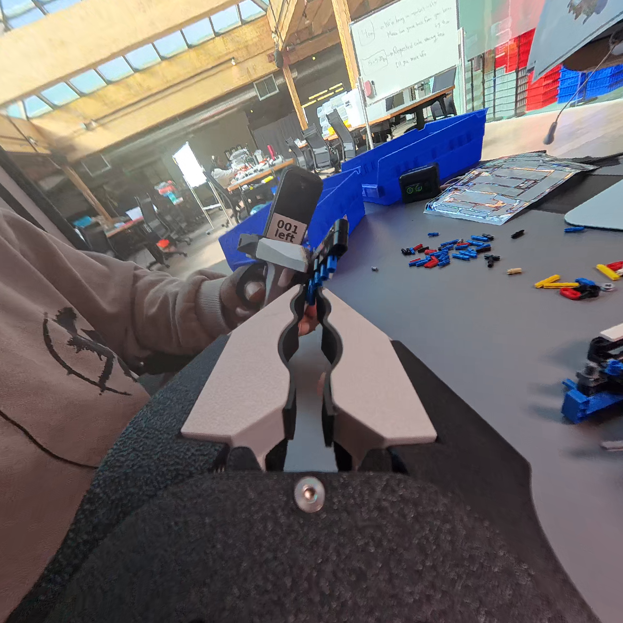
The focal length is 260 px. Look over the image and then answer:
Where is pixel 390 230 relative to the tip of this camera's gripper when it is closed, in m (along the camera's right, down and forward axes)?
(0.150, -0.139, 0.346)

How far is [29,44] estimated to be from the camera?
135.40 inches

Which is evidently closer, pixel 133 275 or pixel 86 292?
pixel 86 292

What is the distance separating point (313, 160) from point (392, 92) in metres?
2.352

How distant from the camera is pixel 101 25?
138.54 inches

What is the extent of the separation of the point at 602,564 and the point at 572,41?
1.394ft

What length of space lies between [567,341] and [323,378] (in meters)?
0.201

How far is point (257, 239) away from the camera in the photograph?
0.655 ft

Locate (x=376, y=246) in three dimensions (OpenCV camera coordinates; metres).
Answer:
(0.115, -0.116, 0.465)

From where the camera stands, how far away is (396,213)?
1.824 ft

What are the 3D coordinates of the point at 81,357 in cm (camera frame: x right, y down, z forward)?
(-22.0, 4.4, 25.0)

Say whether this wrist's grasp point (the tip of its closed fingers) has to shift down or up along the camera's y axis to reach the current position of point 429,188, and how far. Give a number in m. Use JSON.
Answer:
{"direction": "up", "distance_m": 0.242}

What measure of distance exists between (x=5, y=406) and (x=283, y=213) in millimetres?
268

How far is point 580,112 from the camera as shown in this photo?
2974 mm

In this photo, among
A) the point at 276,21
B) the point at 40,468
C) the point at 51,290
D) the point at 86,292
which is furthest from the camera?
the point at 276,21

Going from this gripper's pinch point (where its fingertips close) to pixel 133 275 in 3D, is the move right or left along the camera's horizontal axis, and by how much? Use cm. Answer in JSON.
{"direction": "left", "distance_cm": 24.4}

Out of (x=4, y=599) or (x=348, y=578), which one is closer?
(x=348, y=578)

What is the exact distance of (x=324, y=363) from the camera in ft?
0.919

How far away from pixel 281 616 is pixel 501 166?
629 millimetres

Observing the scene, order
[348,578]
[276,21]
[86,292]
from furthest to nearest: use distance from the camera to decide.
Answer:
1. [276,21]
2. [86,292]
3. [348,578]

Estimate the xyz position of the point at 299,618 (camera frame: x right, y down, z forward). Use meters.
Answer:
(-0.002, 0.043, 0.037)

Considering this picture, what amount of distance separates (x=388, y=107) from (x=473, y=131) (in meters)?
4.141

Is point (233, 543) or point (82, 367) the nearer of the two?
point (233, 543)

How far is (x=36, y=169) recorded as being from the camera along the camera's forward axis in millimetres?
4785

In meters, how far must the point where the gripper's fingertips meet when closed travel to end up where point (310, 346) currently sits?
0.168

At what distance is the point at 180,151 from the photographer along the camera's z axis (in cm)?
398.3

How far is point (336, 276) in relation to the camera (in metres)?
0.432
